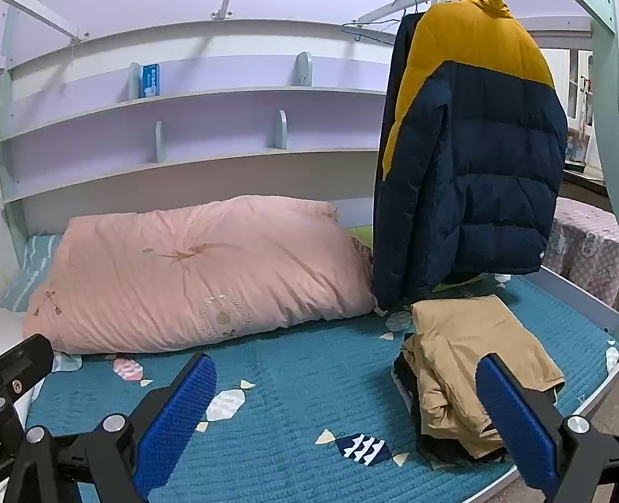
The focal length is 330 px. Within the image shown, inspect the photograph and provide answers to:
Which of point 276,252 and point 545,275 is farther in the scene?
point 545,275

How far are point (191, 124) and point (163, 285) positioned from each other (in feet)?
2.217

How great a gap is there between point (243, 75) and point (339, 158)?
20.51 inches

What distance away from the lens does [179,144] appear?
44.22 inches

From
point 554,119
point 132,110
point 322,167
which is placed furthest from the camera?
point 322,167

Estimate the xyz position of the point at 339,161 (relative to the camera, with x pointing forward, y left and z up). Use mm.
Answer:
(1331, -119, 376)

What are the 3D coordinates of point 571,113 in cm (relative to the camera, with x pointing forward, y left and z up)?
(159.4, -178.2, 99.7)

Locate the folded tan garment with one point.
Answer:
[471, 371]

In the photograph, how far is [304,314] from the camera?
0.791 meters

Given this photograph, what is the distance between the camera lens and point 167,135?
1.093 meters

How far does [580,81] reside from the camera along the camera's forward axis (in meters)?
1.466

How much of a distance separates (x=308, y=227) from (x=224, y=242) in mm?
234

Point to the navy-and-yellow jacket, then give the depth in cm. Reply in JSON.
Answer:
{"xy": [476, 159], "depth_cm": 67.2}

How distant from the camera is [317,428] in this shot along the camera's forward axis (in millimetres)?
558

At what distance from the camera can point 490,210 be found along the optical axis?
2.420 ft

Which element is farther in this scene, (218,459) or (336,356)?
(336,356)

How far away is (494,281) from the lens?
3.454ft

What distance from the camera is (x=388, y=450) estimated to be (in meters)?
0.499

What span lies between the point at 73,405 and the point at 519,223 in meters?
1.229
